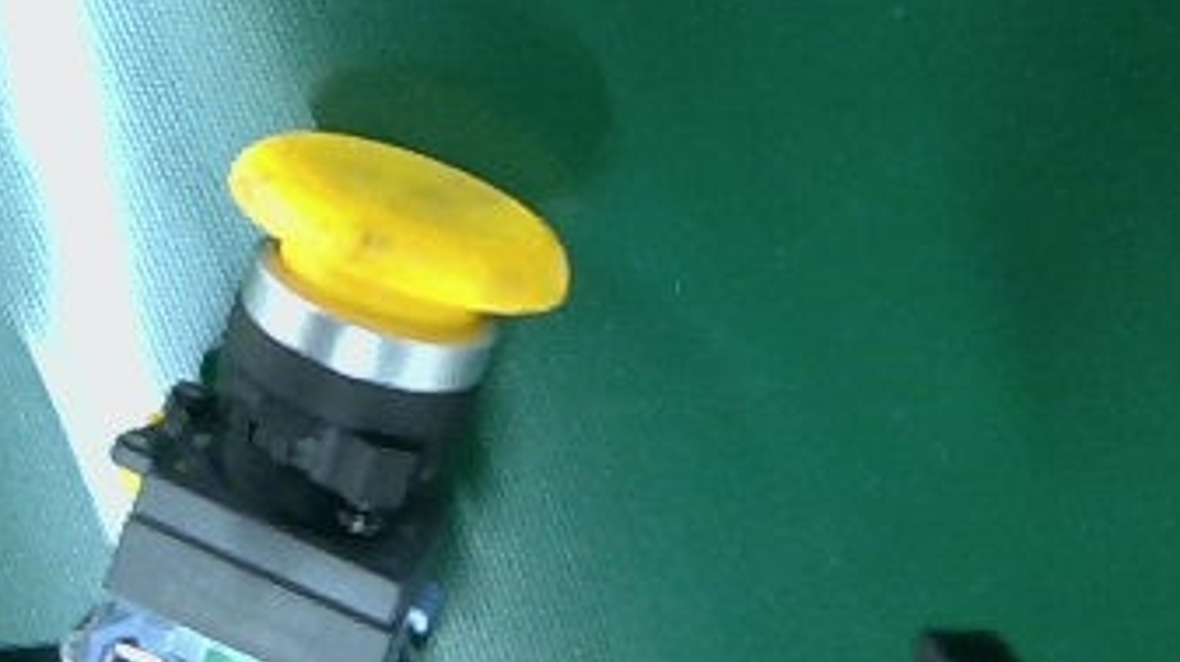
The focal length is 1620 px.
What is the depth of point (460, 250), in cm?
18.3
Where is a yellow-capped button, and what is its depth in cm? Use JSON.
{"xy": [390, 236], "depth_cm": 18.3}
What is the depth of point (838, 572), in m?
0.189
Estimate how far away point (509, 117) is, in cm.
19.3
